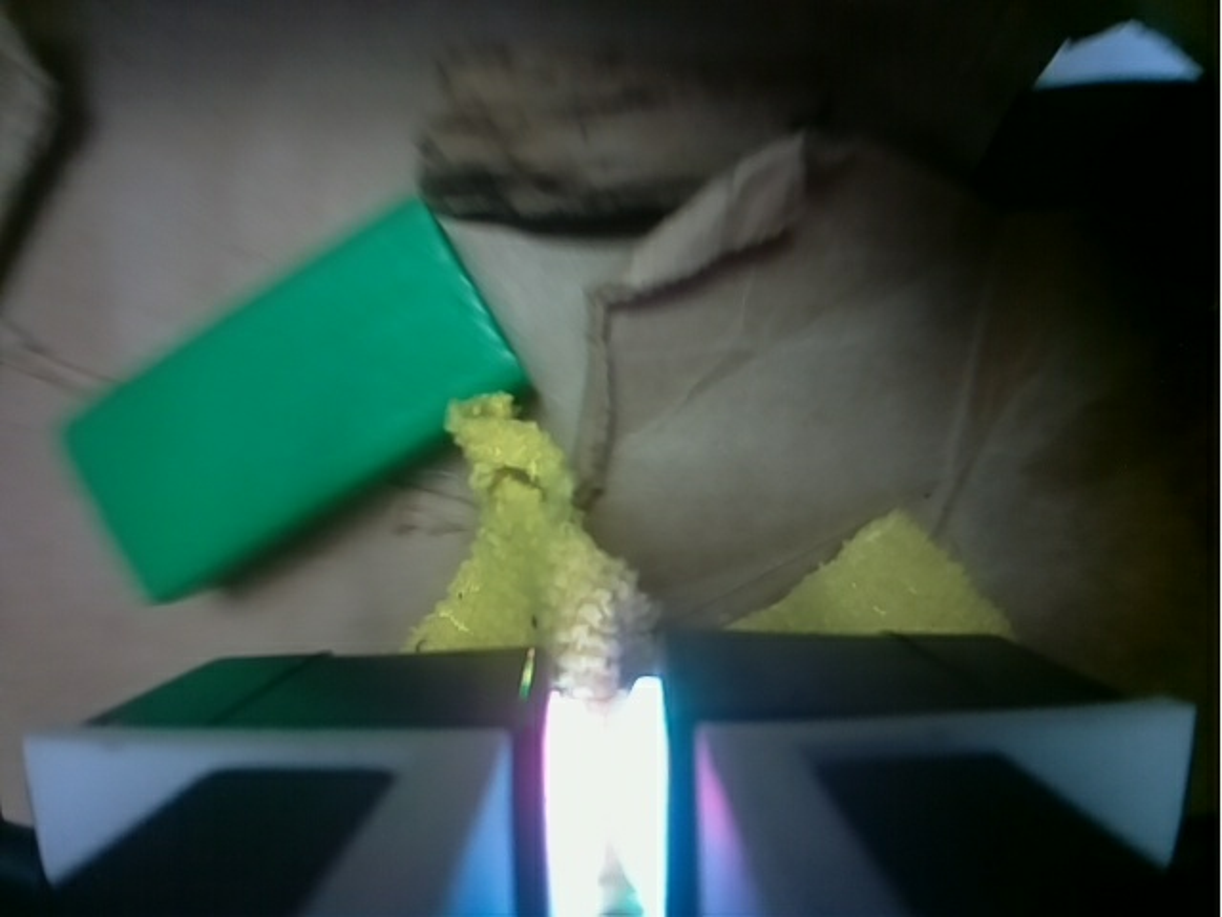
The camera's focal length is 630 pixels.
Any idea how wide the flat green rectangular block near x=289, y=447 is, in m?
Around 0.029 meters.
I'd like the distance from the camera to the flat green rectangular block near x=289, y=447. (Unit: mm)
Around 82 millimeters.
